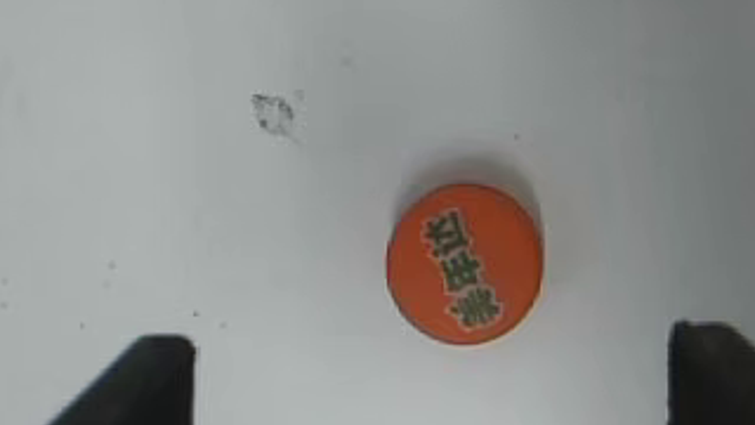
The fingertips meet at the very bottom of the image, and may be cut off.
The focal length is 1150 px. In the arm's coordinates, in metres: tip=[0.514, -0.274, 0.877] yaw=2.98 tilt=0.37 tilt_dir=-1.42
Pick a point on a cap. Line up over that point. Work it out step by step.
Cap: pixel (463, 256)
Where the gripper would land: (478, 293)
Error right in the image ≈ -0.002 m
Error up in the image ≈ 0.007 m
Image right, in the arm's axes = (cos(yaw), sin(yaw)) = (cos(2.98), sin(2.98)) = (-0.987, 0.161)
Image up, in the arm's axes = (-sin(yaw), cos(yaw)) = (-0.161, -0.987)
Move = error right × image right + error up × image up = -0.002 × (-0.987, 0.161) + 0.007 × (-0.161, -0.987) = (0.001, -0.007) m
Target = tip + move = (0.514, -0.274) + (0.001, -0.007) = (0.515, -0.281) m
Length of the move = √(0.001² + (-0.007)²) = 0.007 m
Already lined up (within 0.02 m)? 0.007 < 0.02, so yes
